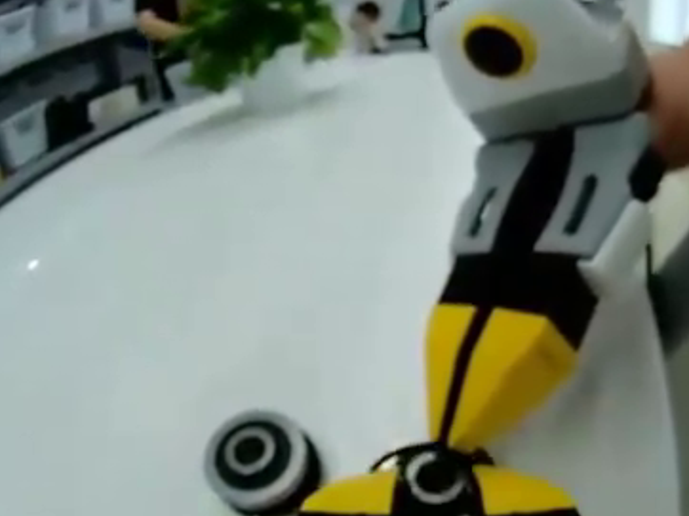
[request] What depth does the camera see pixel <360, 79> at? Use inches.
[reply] 39.6 in
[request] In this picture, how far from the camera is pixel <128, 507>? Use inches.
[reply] 5.4 in
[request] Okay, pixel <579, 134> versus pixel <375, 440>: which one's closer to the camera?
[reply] pixel <579, 134>
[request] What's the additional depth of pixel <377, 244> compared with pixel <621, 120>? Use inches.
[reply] 6.4 in
